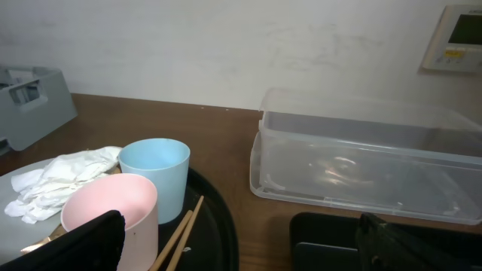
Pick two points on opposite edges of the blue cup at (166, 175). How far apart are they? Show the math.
Real span ≈ 8.8 cm
Edge pixels: (141, 140), (183, 199)
Span in pixels = sqrt((183 - 141)^2 + (199 - 140)^2) = 72 px
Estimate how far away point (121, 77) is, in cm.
63.2
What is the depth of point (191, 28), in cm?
55.9
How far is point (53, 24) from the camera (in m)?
0.584
